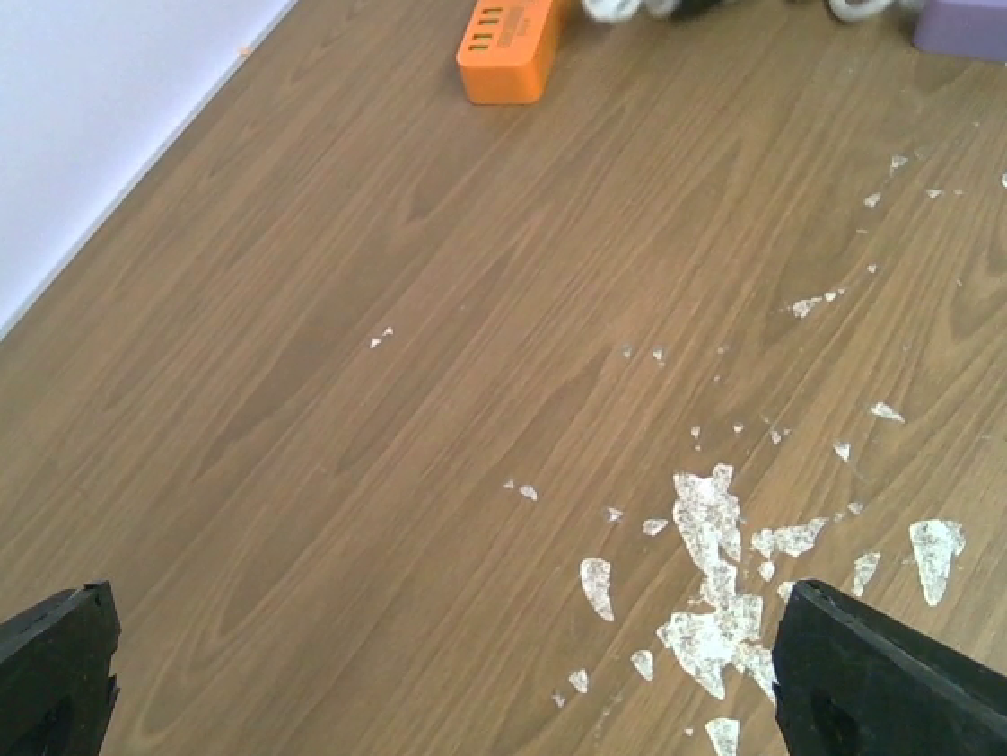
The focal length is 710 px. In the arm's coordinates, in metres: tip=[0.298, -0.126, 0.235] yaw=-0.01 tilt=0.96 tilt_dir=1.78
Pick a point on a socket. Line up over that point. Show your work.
Socket: pixel (510, 20)
Where the gripper would land: (605, 702)
Gap right in the picture ≈ -0.008 m
Gap up in the picture ≈ 0.373 m
Picture right, in the arm's axes = (cos(yaw), sin(yaw)) = (cos(-0.01), sin(-0.01)) = (1.000, -0.010)
Picture up, in the arm's axes = (-sin(yaw), cos(yaw)) = (0.010, 1.000)
Move = gap right * picture right + gap up * picture up = -0.008 * (1.000, -0.010) + 0.373 * (0.010, 1.000) = (-0.004, 0.373) m
New position = tip + move = (0.298, -0.126) + (-0.004, 0.373) = (0.294, 0.247) m
Length of the move = sqrt((-0.004)^2 + 0.373^2) = 0.373 m
Lined up before the move (within 0.02 m)? 0.373 >= 0.02, so no
